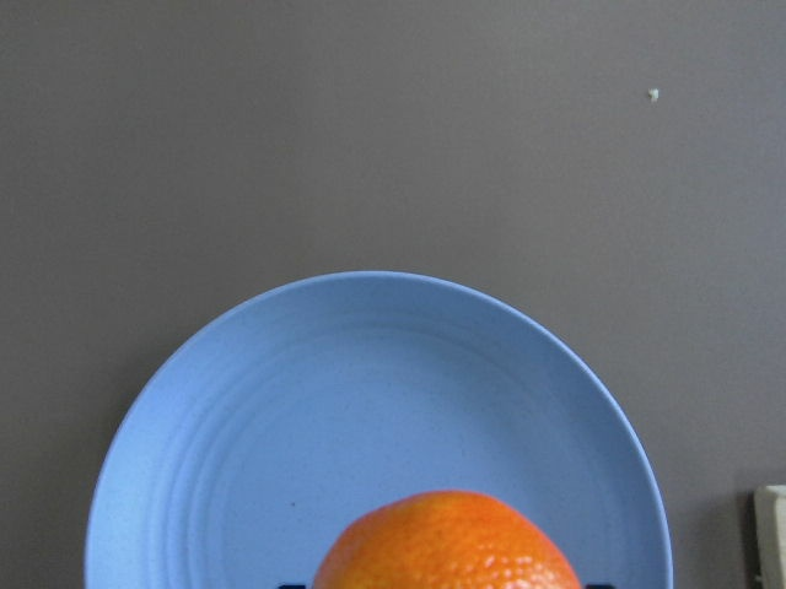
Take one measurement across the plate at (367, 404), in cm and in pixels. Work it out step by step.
Physical size ≈ 20.1 cm
Edges: (119, 430), (633, 430)
Apparent size = 633 − 119 = 514 px
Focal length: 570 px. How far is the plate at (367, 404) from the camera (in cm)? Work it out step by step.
Depth = focal length × physical size / apparent size = 570 × 20.1 / 514 = 22.3 cm
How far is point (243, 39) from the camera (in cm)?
28.0
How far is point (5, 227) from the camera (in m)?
0.276
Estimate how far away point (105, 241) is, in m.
0.271
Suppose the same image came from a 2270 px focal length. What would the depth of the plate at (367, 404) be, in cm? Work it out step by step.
Depth = focal length × physical size / apparent size = 2270 × 20.1 / 514 = 88.8 cm
